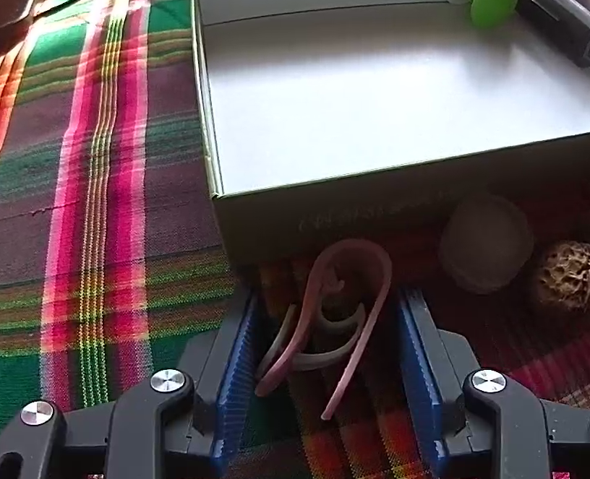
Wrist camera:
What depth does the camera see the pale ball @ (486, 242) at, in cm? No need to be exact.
12
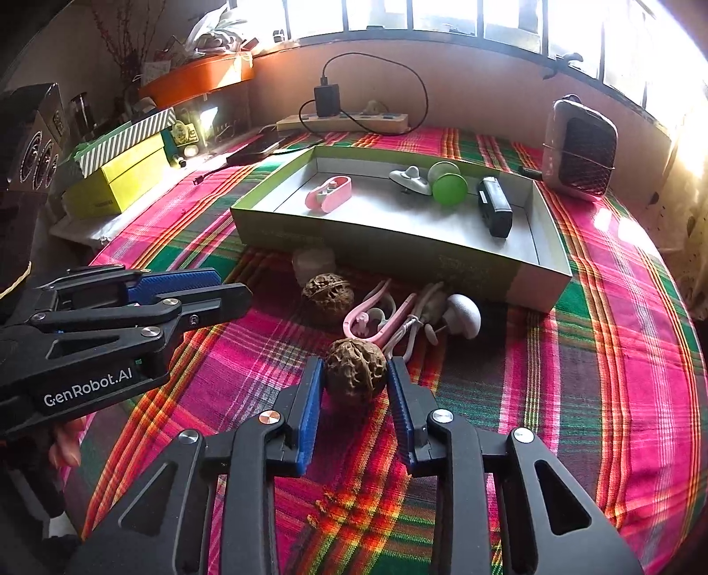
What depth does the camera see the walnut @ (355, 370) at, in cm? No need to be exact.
11
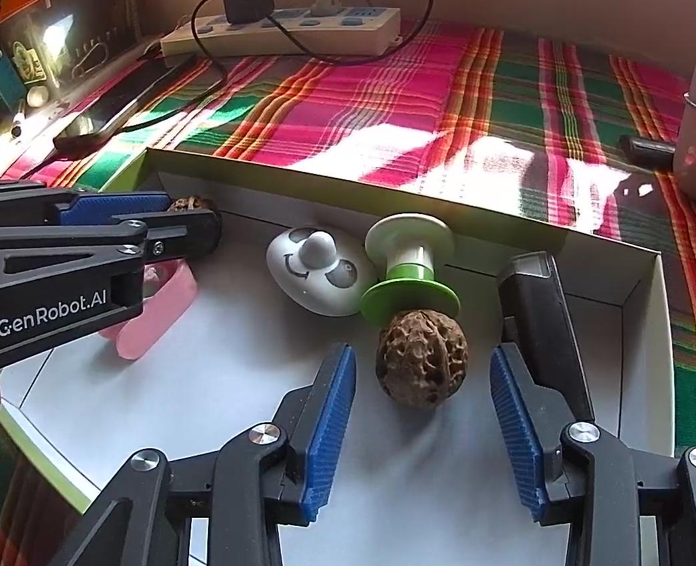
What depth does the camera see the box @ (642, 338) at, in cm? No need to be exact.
12
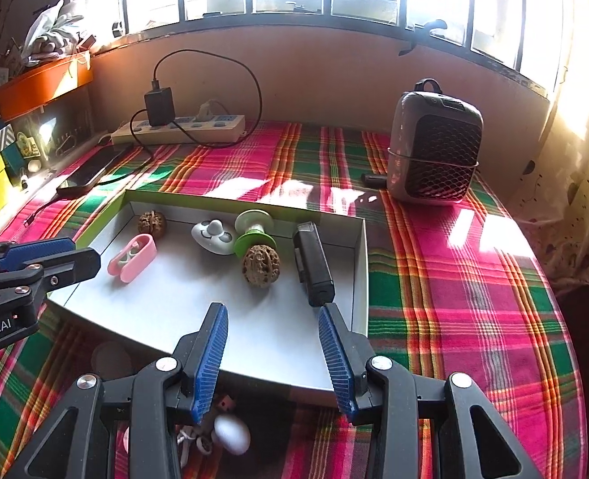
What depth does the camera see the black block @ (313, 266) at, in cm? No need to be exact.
20
